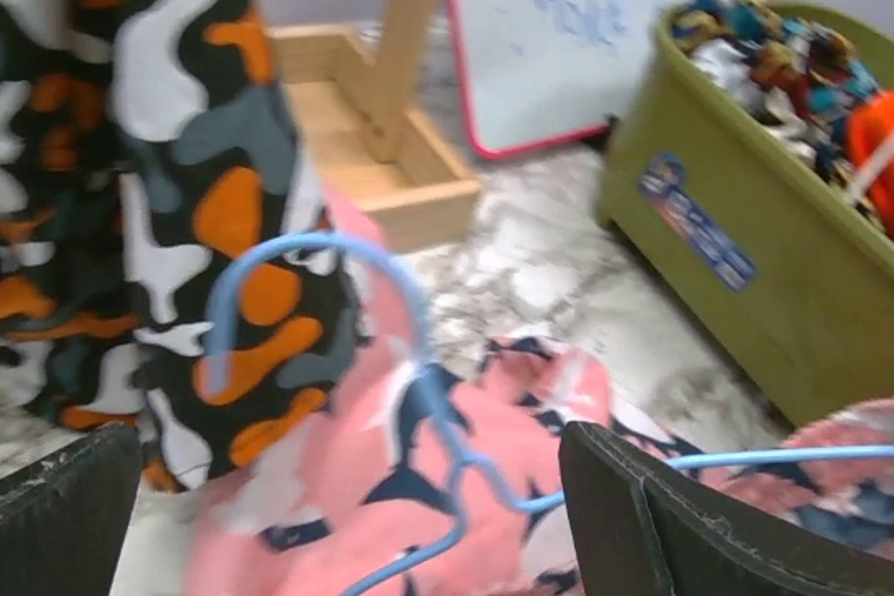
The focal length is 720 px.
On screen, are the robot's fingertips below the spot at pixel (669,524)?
no
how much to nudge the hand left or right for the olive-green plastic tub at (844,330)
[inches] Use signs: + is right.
11.9
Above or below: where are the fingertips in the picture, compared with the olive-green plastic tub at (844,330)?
below
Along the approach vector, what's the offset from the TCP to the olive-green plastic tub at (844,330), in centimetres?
21.9
